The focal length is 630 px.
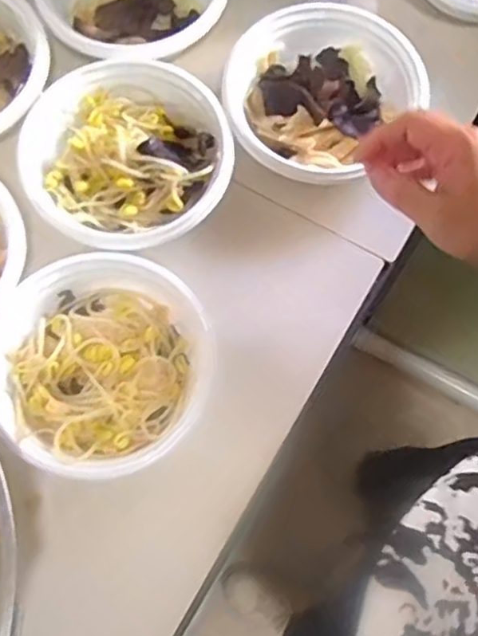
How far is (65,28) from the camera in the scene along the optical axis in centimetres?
52.9

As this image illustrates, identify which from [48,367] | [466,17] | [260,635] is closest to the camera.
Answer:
[48,367]

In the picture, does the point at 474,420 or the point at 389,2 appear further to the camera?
the point at 474,420

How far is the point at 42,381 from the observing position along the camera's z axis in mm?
435

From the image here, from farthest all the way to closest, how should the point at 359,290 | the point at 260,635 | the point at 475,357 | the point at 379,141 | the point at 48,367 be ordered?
the point at 475,357 → the point at 260,635 → the point at 359,290 → the point at 48,367 → the point at 379,141

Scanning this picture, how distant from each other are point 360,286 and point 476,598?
312 mm

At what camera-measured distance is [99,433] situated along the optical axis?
42.3 centimetres

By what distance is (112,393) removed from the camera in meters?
0.430

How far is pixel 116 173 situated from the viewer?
0.481 m

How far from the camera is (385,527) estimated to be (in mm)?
923

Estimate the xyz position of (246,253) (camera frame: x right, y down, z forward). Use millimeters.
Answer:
(6, -52, 527)

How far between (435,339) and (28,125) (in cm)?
90.4

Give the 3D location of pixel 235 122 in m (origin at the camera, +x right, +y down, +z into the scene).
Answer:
(-0.002, -0.148, 0.496)

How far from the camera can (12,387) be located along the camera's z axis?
43.0 cm

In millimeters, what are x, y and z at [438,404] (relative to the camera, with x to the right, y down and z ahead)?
(402, 176, 1237)

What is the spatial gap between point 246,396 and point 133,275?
137mm

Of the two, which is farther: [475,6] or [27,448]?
[475,6]

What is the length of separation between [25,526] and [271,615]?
0.766 m

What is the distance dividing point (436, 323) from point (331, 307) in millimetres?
739

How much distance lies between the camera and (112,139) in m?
0.483

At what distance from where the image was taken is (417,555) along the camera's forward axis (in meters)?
0.262

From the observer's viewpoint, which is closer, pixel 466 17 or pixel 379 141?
pixel 379 141

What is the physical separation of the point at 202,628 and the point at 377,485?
1.434 feet
